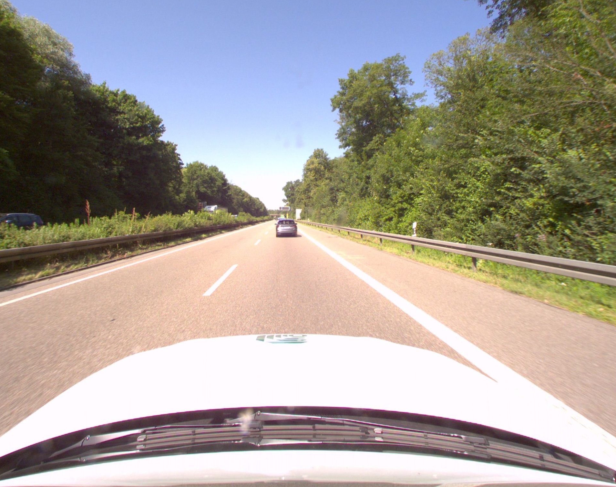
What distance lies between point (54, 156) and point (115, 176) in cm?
2472

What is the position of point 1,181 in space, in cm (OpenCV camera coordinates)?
(-2555, -506, 2330)

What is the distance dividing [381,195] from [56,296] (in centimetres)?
2199

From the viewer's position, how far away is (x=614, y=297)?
6440 mm

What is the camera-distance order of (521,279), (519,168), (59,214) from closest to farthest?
(521,279) → (519,168) → (59,214)

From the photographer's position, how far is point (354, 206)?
31227mm

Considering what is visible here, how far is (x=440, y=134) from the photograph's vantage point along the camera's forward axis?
14.3 meters

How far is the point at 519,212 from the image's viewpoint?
9.93m

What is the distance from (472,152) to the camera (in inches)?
531

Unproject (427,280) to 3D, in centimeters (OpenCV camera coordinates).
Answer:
(273, 83, 775)

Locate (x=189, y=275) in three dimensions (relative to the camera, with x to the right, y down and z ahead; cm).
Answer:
(-315, 84, 812)

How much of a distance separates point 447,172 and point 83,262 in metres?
15.5

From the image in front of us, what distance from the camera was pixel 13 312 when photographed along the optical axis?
4.80 m

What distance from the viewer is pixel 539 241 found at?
892cm

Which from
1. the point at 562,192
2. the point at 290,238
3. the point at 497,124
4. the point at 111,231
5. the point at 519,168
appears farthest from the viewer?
the point at 290,238

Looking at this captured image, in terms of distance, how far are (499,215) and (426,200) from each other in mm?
5005

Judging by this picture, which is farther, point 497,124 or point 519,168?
point 519,168

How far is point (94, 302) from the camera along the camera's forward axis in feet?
18.2

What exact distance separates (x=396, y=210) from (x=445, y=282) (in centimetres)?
1249

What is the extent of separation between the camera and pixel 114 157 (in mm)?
45078

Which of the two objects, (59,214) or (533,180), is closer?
(533,180)

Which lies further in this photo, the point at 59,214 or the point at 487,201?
the point at 59,214

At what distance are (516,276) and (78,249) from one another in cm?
1251
